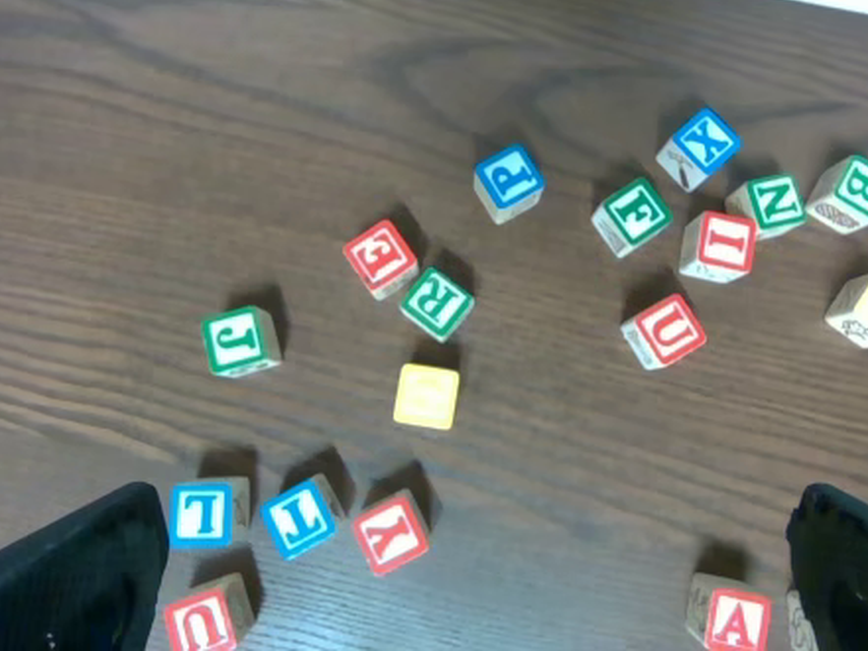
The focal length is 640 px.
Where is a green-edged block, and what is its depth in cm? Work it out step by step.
Position in the image: (439, 303)
Opposite edges: (413, 285), (459, 322)
Apparent size = sqrt((459 - 413)^2 + (322 - 285)^2) = 59 px
True size ≈ 3.1 cm
Distance = focal length * true size / apparent size = 640 * 3.1 / 59 = 33.6 cm
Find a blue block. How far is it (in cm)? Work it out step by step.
Position in the image: (300, 520)
Opposite edges: (273, 533), (328, 503)
Apparent size = sqrt((328 - 273)^2 + (533 - 503)^2) = 63 px
True size ≈ 3.1 cm
Distance = focal length * true size / apparent size = 640 * 3.1 / 63 = 31.5 cm
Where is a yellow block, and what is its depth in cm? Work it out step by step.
Position in the image: (426, 384)
Opposite edges: (422, 425), (431, 366)
Apparent size = sqrt((431 - 422)^2 + (425 - 366)^2) = 60 px
True size ≈ 3.0 cm
Distance = focal length * true size / apparent size = 640 * 3.0 / 60 = 32.0 cm
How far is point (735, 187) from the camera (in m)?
0.386
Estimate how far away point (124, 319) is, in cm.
36.5
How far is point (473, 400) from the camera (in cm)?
36.2
